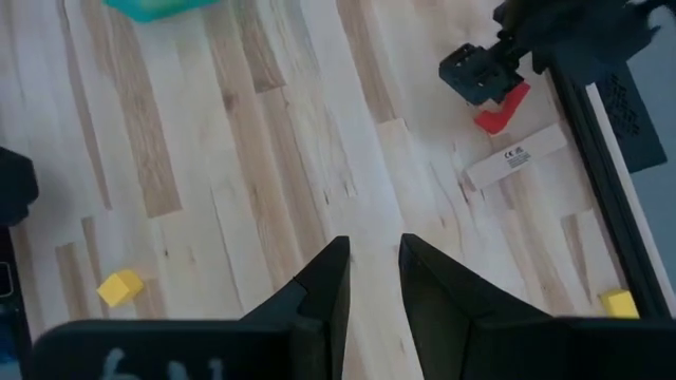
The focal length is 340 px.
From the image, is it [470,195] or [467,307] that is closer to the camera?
[467,307]

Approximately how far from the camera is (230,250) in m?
0.427

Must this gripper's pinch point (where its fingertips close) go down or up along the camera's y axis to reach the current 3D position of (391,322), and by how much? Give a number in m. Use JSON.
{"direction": "down", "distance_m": 0.137}

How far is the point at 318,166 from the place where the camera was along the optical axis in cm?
42.9

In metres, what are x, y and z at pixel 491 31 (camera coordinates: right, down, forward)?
(0.189, -0.202, 0.429)

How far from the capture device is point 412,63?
0.432 m

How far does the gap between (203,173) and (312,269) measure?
15.64 inches

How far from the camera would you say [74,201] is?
44.5cm

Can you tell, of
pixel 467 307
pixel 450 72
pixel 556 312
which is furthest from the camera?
pixel 556 312

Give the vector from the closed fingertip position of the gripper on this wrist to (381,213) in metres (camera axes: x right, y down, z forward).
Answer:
(0.039, 0.008, 0.311)

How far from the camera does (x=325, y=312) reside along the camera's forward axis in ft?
0.207

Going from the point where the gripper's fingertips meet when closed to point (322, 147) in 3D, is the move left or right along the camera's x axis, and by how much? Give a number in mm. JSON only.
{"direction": "left", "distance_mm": 33}

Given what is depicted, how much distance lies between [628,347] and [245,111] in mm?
449

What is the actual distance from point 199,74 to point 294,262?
27.4 cm

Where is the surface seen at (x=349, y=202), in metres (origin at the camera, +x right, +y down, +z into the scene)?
(0.010, 0.012, 0.423)

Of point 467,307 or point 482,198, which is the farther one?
point 482,198

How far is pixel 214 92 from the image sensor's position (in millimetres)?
445

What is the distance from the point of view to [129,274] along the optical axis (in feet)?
1.379

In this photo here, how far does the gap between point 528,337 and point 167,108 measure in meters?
0.492

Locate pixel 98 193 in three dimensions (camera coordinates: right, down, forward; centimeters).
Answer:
(-31.5, 0.2, 44.4)

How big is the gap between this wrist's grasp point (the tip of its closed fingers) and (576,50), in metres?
0.276

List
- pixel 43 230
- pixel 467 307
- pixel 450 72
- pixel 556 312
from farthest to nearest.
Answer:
pixel 43 230, pixel 556 312, pixel 450 72, pixel 467 307

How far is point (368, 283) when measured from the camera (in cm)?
41.4

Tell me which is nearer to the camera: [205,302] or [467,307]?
[467,307]

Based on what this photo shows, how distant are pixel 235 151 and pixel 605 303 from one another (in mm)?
475

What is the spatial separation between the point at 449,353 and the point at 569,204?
420mm

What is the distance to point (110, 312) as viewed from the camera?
1.412 feet
